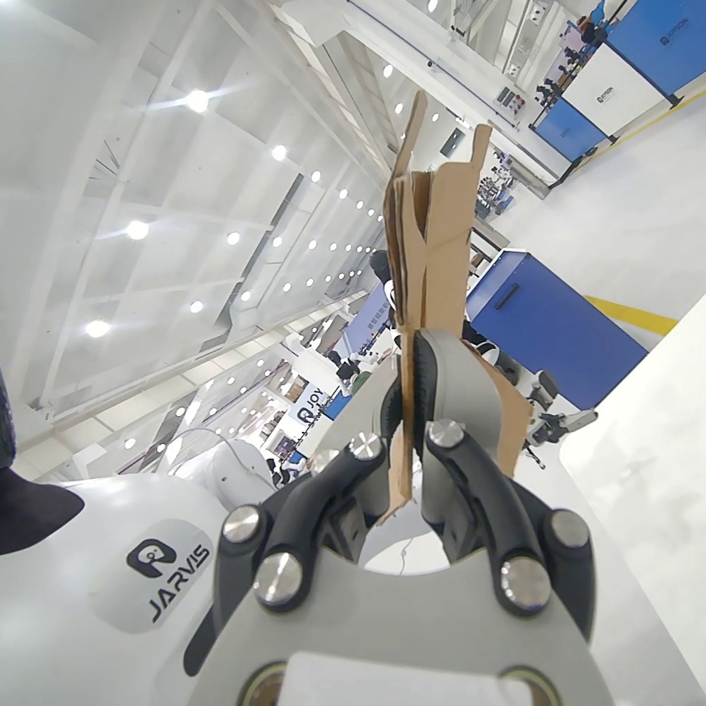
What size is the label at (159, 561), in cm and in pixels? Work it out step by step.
True span ≈ 8.9 cm
Endpoints: (112, 624), (189, 523)
Apparent span = sqrt((189 - 112)^2 + (624 - 523)^2) = 127 px
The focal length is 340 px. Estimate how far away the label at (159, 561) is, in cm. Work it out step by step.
Distance = focal length * true span / apparent span = 340 * 8.9 / 127 = 23.8 cm
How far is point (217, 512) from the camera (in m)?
0.344
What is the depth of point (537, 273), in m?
1.487
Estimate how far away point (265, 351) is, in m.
6.354
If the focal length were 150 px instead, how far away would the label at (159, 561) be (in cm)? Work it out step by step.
Distance = focal length * true span / apparent span = 150 * 8.9 / 127 = 10.5 cm
